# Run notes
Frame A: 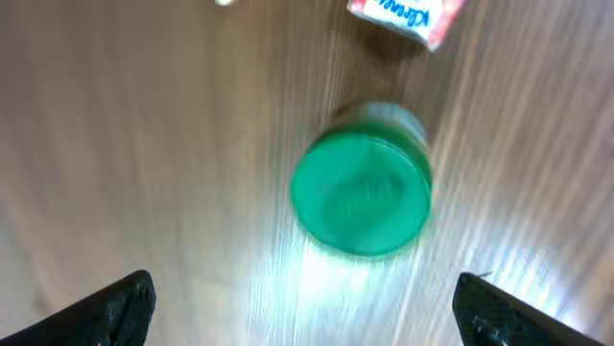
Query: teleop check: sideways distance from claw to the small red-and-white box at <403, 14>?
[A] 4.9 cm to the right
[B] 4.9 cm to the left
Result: A
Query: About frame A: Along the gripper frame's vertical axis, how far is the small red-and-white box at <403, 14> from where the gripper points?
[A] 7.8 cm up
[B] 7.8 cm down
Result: A
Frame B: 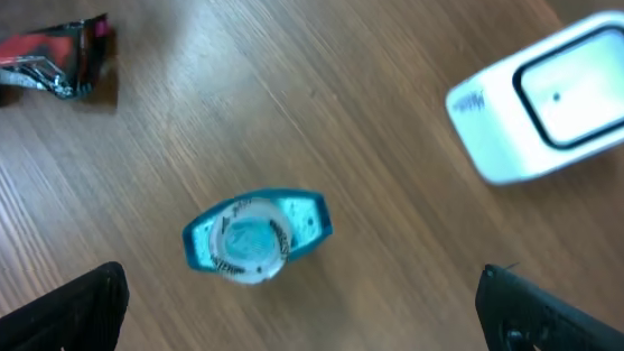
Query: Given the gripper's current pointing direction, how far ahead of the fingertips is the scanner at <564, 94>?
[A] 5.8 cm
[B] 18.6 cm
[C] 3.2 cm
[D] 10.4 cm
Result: B
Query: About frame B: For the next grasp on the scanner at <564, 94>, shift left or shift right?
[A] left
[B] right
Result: B
